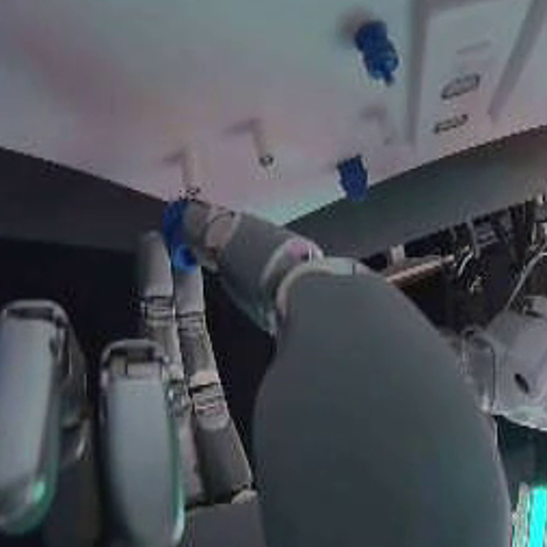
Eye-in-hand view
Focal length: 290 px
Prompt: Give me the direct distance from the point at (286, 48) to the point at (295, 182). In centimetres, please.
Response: 11.8 centimetres.

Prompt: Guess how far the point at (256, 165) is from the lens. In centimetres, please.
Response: 18.7 centimetres.

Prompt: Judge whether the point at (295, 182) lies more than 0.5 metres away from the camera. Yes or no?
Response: No.

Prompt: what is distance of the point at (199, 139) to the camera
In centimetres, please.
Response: 14.7 centimetres.

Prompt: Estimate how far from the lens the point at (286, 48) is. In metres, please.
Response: 0.110 metres.

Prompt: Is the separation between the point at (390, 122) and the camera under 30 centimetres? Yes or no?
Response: Yes.

